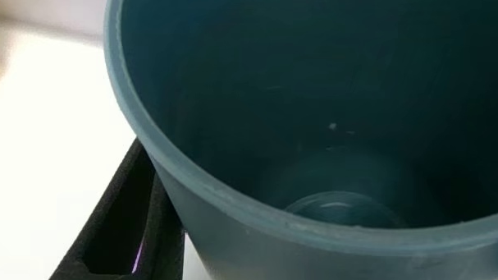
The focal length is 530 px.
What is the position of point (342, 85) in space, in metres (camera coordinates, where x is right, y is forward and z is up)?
(0.024, 0.136, 0.014)

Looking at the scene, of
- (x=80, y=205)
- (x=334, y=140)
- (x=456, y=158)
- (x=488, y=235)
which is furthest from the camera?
(x=80, y=205)

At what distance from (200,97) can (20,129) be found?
18.7cm

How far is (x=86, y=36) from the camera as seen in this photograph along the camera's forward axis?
0.30 metres

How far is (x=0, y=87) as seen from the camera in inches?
11.59

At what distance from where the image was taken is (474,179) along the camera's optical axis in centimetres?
12.3

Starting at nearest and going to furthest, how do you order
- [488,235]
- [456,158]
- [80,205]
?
[488,235] → [456,158] → [80,205]

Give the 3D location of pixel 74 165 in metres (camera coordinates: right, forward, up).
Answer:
(-0.079, 0.252, -0.012)

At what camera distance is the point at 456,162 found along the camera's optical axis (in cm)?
13.0

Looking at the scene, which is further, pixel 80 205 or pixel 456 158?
pixel 80 205

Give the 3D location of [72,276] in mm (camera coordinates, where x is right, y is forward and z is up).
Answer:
(-26, 81, -20)

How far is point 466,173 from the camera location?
0.13 m

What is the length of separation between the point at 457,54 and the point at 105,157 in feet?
0.59

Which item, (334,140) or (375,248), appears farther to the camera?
(334,140)

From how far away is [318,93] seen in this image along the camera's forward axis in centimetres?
13.9

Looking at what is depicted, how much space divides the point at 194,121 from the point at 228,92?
0.01 meters

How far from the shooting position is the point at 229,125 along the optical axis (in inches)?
5.17

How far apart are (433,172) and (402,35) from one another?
4.1 cm

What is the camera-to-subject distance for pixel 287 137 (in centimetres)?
14.9

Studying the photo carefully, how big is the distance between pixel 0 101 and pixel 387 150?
21.8 centimetres

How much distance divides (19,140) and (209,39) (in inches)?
7.43

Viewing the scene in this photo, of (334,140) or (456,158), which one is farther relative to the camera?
(334,140)

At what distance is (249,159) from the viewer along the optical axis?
14.6cm
